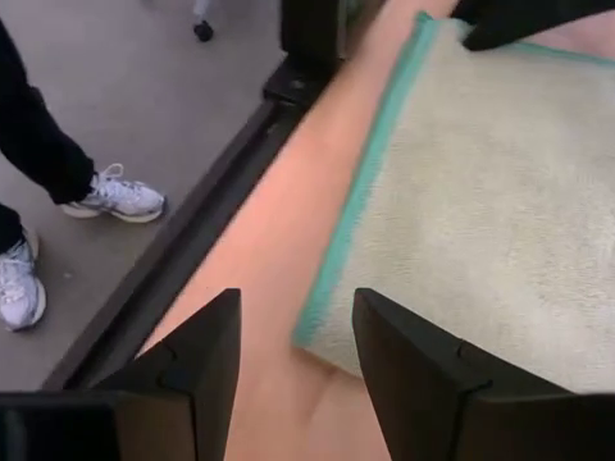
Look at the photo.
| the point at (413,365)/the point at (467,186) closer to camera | point at (413,365) |
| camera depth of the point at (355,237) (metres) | 0.160 |
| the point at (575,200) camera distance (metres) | 0.173 |
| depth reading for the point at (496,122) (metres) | 0.188 |
